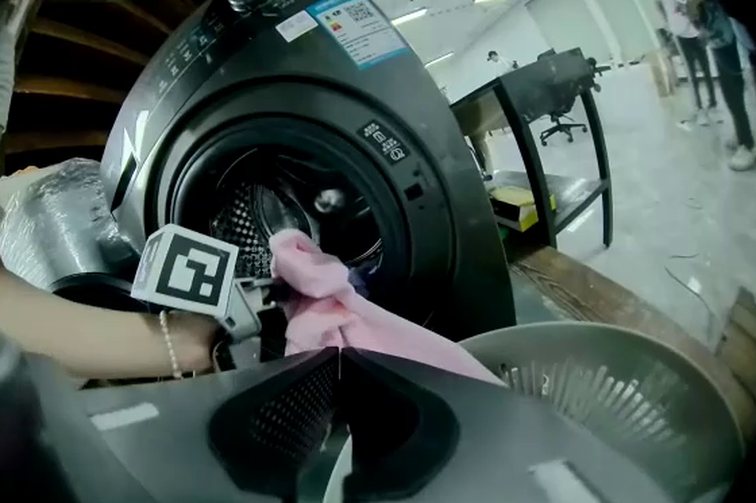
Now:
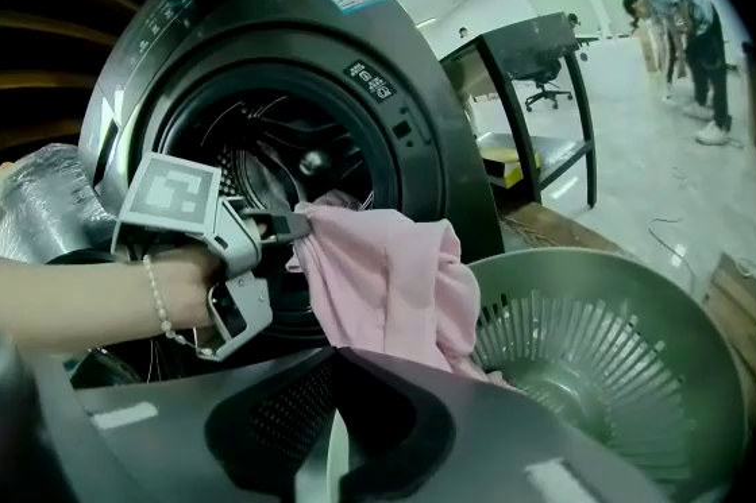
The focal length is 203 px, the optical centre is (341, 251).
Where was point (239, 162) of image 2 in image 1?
[256, 195]
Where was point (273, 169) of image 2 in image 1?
[288, 204]
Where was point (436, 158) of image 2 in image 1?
[448, 221]
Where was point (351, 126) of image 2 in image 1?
[363, 187]
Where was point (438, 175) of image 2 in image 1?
[448, 238]
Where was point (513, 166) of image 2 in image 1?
[528, 209]
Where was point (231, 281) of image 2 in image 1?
[234, 345]
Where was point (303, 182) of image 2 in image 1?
[316, 218]
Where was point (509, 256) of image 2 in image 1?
[513, 330]
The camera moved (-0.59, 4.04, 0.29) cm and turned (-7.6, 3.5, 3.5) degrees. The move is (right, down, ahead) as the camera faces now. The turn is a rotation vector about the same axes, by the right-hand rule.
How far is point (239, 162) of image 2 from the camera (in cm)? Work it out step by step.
Same point in image 1: (256, 195)
Lens distortion: too large to triangulate
Depth ≈ 61.6 cm
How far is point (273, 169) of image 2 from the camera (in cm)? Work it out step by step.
Same point in image 1: (288, 204)
Lens distortion: small
Without the rotation = (288, 204) rotated by (7.6, -3.5, -3.5) degrees = (268, 177)
Disparity in y = 177 − 169 = 8 px, too small to triangulate
Depth ≈ 65.1 cm
